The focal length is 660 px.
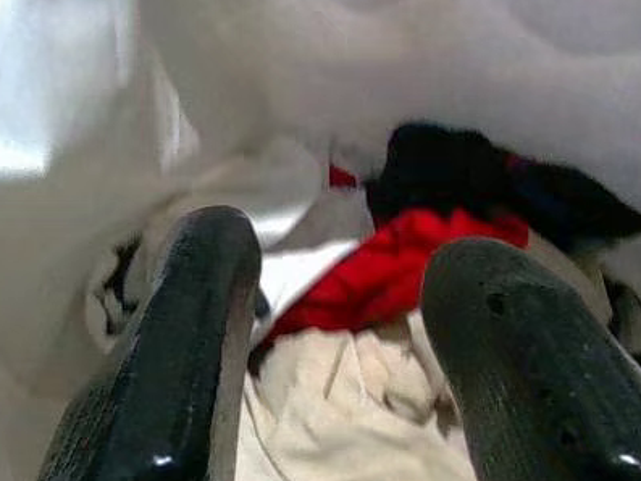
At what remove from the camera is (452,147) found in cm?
37.7

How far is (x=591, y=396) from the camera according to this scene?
0.210 ft

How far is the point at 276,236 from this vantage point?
0.40 meters

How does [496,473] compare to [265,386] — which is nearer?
[496,473]

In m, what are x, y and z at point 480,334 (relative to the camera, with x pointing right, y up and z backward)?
(0.019, -0.011, -0.080)

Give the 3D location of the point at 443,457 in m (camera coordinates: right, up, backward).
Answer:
(0.061, -0.108, -0.336)

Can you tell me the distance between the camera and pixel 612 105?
0.29 meters

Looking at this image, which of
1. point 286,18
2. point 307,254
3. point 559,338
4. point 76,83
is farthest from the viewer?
point 307,254

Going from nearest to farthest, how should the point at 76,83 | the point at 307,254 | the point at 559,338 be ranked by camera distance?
1. the point at 559,338
2. the point at 76,83
3. the point at 307,254

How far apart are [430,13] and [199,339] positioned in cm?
27.2

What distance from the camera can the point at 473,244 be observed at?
3.74 inches

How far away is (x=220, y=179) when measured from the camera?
1.285ft

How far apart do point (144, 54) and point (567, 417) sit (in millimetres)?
247

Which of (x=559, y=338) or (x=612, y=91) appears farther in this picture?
(x=612, y=91)

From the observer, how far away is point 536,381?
68 mm

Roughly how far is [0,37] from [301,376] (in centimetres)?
23.6

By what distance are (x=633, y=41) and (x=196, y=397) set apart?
0.817ft

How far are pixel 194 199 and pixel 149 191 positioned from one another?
0.05 m

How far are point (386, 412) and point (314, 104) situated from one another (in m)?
0.17

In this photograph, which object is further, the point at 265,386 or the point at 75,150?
the point at 265,386

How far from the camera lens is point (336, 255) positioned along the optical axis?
41.1 centimetres

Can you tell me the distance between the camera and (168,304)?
71mm

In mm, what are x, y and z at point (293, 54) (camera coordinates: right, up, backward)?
(-15, 96, -332)
